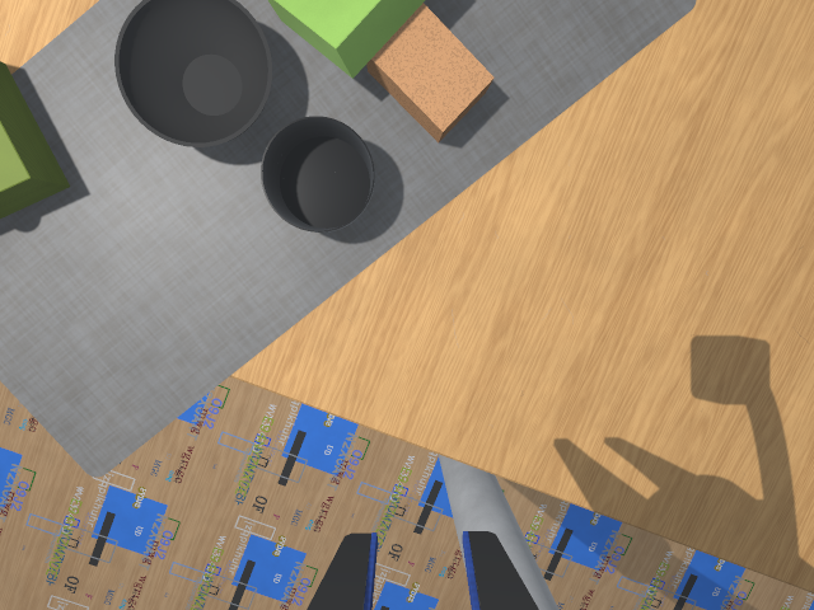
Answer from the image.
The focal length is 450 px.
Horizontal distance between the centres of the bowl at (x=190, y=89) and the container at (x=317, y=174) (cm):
10
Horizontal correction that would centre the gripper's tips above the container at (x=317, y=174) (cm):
14
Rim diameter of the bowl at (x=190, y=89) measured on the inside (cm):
9
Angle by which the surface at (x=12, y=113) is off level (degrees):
90
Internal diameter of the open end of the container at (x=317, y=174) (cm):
7
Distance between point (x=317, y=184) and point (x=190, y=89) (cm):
10
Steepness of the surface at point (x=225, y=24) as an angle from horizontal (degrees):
47
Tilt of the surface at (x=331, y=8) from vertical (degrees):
66
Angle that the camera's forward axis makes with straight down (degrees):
6
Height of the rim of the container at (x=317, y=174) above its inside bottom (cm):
3
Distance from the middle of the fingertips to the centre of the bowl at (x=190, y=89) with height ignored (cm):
23
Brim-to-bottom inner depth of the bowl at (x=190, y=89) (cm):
3
